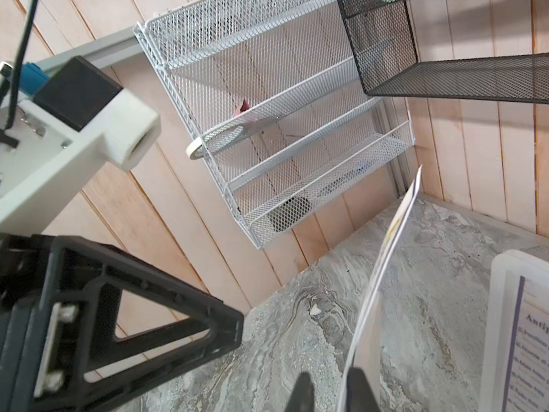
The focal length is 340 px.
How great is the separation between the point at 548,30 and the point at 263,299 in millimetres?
605

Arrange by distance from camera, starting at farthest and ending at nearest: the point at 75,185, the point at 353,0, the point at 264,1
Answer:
the point at 264,1
the point at 353,0
the point at 75,185

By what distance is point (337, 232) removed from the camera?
0.69m

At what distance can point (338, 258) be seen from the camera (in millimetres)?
626

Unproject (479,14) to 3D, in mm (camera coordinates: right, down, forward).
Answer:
(280, -245, 408)

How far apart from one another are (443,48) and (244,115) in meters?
0.33

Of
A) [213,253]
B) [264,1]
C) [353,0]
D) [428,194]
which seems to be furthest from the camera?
[428,194]

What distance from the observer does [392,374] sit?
0.40 m

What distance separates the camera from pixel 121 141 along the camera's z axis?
18.1cm

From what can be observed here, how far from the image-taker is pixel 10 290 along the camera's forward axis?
14.2 cm

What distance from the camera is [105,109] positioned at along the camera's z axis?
181mm

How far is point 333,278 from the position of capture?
586mm

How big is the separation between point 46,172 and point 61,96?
37 millimetres

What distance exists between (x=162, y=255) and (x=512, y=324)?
51.0 cm

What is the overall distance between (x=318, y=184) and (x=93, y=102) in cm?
38.6

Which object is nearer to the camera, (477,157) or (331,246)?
(477,157)

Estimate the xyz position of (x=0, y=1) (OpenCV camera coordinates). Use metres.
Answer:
(-0.311, -0.223, 0.447)

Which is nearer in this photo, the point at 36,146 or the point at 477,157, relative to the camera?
the point at 36,146

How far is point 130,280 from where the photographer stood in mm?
154

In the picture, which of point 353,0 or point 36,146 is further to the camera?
point 353,0

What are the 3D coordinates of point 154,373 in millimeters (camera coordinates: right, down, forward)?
(-47, 64, 150)

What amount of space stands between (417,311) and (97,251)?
42.6cm

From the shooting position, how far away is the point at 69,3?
46.7 centimetres
